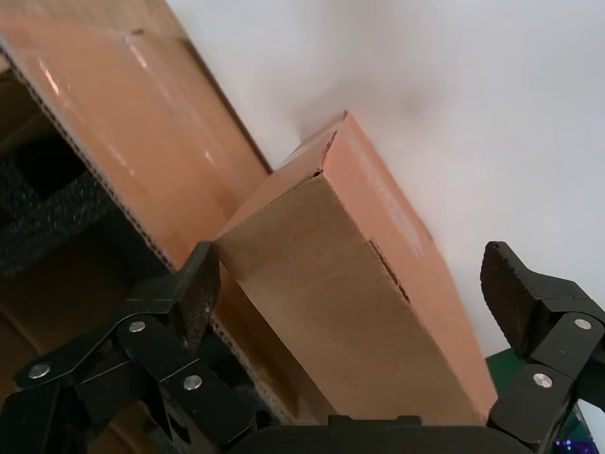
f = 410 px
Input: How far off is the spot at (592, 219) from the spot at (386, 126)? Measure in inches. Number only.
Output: 9.3
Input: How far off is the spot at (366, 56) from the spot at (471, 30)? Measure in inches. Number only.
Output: 3.9
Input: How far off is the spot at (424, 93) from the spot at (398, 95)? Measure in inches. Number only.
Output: 1.0
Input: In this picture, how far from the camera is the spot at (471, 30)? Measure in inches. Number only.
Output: 14.8
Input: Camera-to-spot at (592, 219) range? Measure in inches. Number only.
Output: 16.2
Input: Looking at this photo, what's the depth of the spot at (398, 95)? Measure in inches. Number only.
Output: 15.7
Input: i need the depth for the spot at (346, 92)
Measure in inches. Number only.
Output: 15.8
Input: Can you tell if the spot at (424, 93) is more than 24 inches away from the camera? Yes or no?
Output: No.
